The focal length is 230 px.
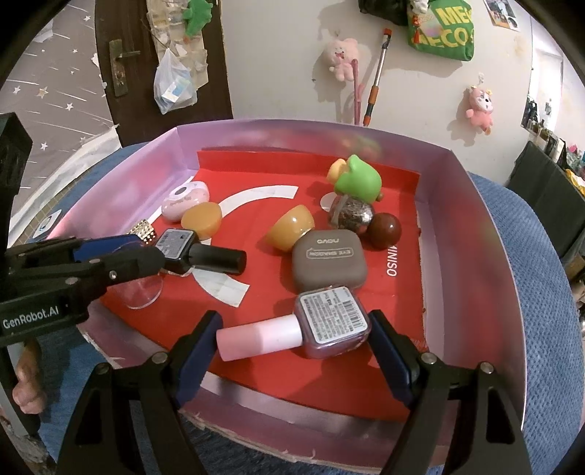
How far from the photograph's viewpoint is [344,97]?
3.148 ft

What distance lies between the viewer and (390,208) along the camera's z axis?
7.48 inches

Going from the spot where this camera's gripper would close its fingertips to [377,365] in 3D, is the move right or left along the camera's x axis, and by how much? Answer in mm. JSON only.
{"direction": "right", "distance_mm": 46}

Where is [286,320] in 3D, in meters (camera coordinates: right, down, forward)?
(-0.003, 0.033, 0.107)

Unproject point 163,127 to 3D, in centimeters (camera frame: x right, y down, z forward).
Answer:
(-57.6, -56.1, 75.8)

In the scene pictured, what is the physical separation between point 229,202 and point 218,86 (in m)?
1.257

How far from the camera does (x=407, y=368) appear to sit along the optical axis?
66 mm

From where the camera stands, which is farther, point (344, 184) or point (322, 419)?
point (344, 184)

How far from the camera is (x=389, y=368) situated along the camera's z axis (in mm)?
79

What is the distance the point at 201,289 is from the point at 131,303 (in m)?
0.060

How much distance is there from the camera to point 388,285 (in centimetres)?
14.3

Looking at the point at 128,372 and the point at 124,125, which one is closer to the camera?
the point at 128,372

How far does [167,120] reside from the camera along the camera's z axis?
76.2cm

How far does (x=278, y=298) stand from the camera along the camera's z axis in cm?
14.4

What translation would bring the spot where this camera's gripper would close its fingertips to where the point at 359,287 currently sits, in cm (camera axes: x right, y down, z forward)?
(4.1, -1.5, 0.7)

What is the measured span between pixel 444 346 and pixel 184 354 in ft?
0.475

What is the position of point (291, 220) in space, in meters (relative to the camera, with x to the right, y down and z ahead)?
(-0.001, -0.022, 0.149)

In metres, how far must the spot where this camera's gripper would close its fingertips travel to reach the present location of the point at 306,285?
0.019

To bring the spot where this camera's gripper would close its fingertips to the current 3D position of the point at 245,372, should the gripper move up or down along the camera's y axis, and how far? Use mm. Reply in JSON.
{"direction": "down", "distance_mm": 30}

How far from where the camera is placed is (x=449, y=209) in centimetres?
14.9

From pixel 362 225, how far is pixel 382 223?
0.049 ft

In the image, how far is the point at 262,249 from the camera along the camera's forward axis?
17.3cm

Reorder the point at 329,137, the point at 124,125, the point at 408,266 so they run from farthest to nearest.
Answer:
the point at 124,125
the point at 329,137
the point at 408,266

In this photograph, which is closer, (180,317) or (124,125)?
(180,317)

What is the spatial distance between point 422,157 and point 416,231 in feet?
0.235

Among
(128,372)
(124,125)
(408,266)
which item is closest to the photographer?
(128,372)

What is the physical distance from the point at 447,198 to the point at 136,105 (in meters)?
1.007
